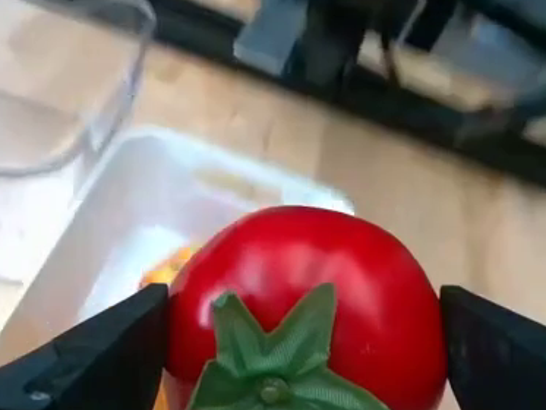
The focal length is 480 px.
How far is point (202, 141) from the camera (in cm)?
38.8
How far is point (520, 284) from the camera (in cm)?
39.1
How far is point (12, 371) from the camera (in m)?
0.065
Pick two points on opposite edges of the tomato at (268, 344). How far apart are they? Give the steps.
Physical size ≈ 5.7 cm
Opposite edges: (169, 344), (442, 344)
Size in the image = 442 − 169 = 273 px
